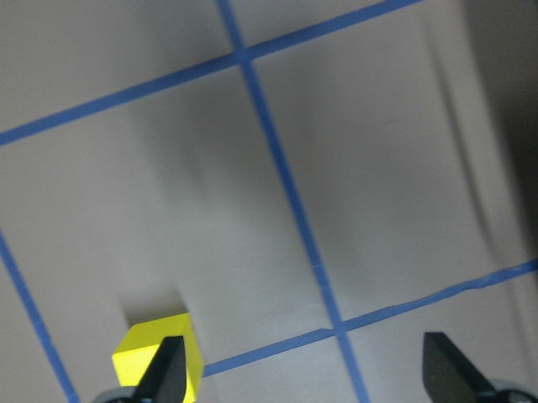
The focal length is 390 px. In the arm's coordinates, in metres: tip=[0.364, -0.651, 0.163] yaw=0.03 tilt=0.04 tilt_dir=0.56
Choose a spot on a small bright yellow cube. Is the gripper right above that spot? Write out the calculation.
Small bright yellow cube: at (137, 348)
Spot straight below the gripper: (280, 253)
Gap right in the picture ≈ -0.108 m
Gap up in the picture ≈ -0.058 m
Picture right, in the arm's axes = (cos(yaw), sin(yaw)) = (cos(0.03), sin(0.03)) = (1.000, 0.030)
Picture up, in the arm's axes = (-sin(yaw), cos(yaw)) = (-0.030, 1.000)
Move = gap right · picture right + gap up · picture up = -0.108 · (1.000, 0.030) + (-0.058) · (-0.030, 1.000) = (-0.106, -0.061) m
Target = tip + move = (0.364, -0.651) + (-0.106, -0.061) = (0.258, -0.712) m
Length of the move = √((-0.106)² + (-0.061)²) = 0.122 m
Lined up (within 0.02 m)? 0.122 ≥ 0.02, so no
